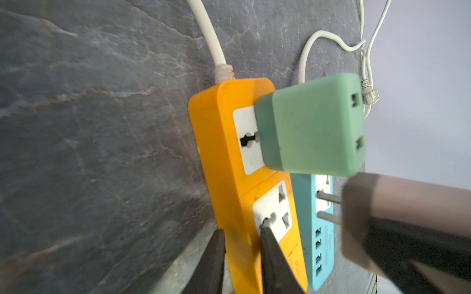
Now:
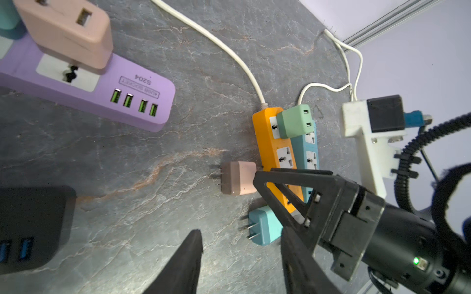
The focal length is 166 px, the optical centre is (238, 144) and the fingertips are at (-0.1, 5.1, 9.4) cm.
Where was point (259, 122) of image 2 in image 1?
[204, 126]
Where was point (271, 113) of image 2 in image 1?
[239, 97]
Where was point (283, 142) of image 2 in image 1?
[271, 175]
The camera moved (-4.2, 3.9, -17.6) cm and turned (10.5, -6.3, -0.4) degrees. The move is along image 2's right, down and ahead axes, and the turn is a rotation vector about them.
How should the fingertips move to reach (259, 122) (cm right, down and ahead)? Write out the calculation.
In image 1: (204, 126)
Lens distortion: small
Corrected for the turn = (204, 126) rotated by (-10.5, 6.3, 0.4) degrees = (223, 156)
Shift in x = 223 − 259 = -36 px
Pixels from centre = 223 − 238 = -15 px
Depth = (focal length × move right − pixels from centre × move ahead) ÷ shift = (166 × (-4.2) − (-15) × (-17.6)) ÷ (-36) = (-697.2 − 264) ÷ (-36) = -961.2 ÷ (-36) = 26.7 cm
Right of the camera ≈ 3.3 cm
Down from the camera ≈ -3.3 cm
Offset = (right, down, depth) − fingertips = (3.3, -3.3, 26.7) − (-0.1, 5.1, 9.4) = (3.4, -8.4, 17.3) cm
Between the fingers? no
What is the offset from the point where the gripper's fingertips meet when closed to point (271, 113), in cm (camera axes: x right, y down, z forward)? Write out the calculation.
In image 1: (239, 97)
Lens distortion: small, but non-square pixels can throw off triangulation
Depth ≈ 26.5 cm
Right of the camera ≈ 5.3 cm
Down from the camera ≈ -4.7 cm
Offset = (right, down, depth) − fingertips = (5.3, -4.7, 26.5) − (-0.1, 5.1, 9.4) = (5.4, -9.8, 17.1) cm
Between the fingers? no
